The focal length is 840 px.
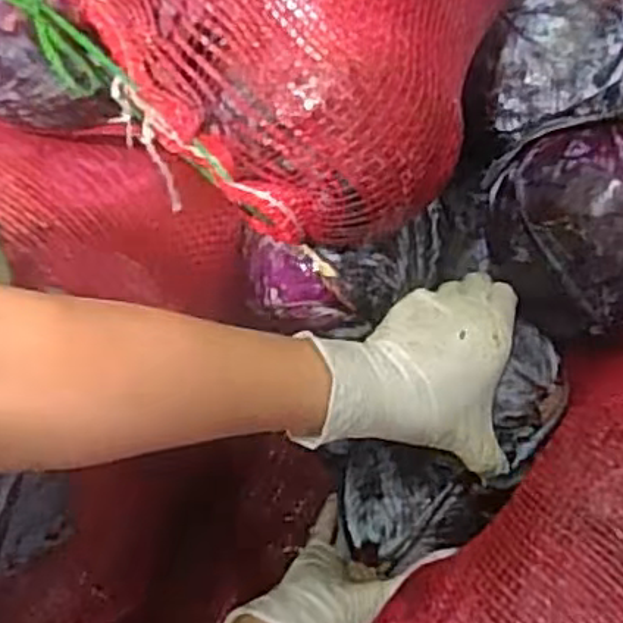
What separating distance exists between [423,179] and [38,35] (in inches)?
8.47

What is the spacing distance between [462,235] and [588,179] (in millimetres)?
138

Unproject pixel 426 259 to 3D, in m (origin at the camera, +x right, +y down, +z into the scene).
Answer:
(0.073, -0.033, 0.522)

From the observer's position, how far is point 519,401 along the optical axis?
1.611ft

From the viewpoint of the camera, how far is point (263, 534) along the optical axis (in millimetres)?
657

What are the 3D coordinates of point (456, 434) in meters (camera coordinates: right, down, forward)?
(0.081, 0.067, 0.465)

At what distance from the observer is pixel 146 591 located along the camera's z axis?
0.63 metres

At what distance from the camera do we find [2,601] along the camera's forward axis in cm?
44.6

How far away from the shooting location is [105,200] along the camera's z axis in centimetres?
52.5

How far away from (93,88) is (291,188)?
0.14m

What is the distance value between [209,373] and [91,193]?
196 millimetres

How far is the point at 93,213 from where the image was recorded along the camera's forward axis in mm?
519

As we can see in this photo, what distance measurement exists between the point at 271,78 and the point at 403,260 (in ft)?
0.53

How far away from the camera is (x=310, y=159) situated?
394 mm

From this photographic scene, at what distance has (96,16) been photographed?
44.5 cm

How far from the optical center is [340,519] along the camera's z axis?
0.61 m

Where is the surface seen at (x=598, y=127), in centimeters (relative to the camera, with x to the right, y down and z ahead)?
(16.8, -10.8, 47.5)
